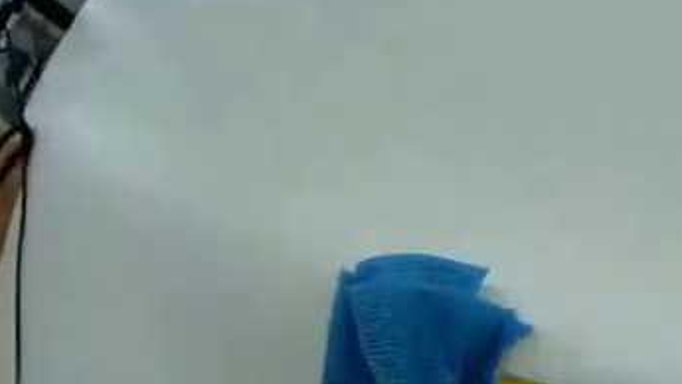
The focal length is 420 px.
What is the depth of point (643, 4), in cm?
15.1
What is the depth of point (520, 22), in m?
0.166
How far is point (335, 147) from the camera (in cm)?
17.4
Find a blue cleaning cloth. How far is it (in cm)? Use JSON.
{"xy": [418, 335], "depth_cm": 10.4}
